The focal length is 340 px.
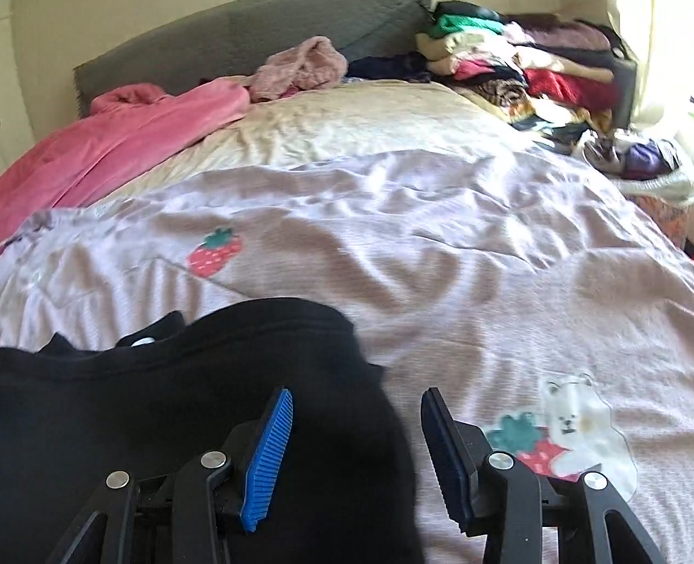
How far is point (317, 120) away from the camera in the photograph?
74.2 cm

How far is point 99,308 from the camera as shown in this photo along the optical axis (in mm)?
255

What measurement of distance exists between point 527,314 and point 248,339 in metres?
0.17

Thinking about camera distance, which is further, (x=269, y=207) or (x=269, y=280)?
(x=269, y=207)

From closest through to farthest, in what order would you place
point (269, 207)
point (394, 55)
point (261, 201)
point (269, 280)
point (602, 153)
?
point (269, 280) < point (269, 207) < point (261, 201) < point (602, 153) < point (394, 55)

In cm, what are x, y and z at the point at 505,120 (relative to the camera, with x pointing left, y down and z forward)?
(-62.8, -66.9, 113.1)

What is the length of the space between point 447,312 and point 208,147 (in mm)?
734

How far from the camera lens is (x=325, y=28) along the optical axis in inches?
54.17

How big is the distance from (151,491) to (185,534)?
0.03 m

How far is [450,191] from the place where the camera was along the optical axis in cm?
33.9

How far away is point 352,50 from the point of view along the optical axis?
1.44 meters

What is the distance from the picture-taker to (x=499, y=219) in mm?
283

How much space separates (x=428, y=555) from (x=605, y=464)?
105mm

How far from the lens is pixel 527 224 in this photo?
27.2cm

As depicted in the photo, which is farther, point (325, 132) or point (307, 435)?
point (325, 132)

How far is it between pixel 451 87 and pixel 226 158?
108.3 centimetres

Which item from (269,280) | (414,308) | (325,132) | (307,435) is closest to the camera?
(307,435)

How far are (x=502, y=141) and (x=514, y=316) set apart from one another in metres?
0.50

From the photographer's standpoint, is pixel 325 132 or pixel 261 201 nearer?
pixel 261 201

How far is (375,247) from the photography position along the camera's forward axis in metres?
0.25

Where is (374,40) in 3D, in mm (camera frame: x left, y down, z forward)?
(-131, -1269, 1408)

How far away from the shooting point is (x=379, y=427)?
5.44 inches

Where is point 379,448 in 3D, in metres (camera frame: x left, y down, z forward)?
(-0.014, 0.071, 0.131)
